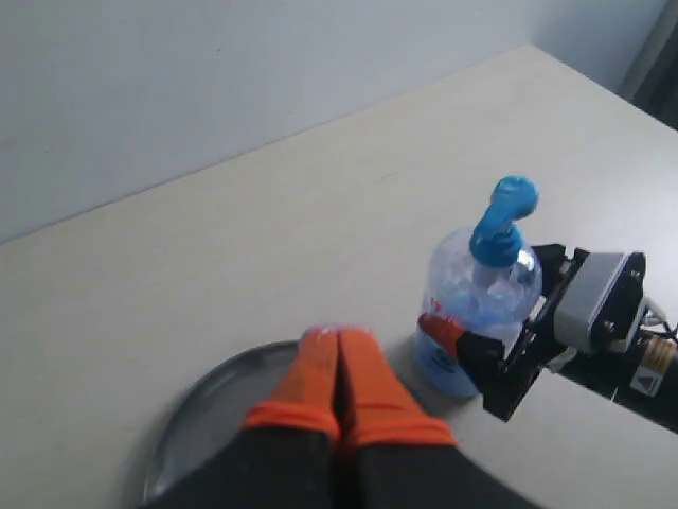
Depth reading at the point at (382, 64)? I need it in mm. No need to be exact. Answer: About 773 mm
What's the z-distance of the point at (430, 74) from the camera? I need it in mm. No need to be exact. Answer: About 862 mm
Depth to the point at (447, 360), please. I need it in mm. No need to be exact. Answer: About 444 mm
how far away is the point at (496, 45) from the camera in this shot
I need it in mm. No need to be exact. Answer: About 918 mm
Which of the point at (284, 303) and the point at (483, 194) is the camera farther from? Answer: The point at (483, 194)
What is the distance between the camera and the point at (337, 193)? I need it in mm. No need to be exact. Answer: About 693 mm
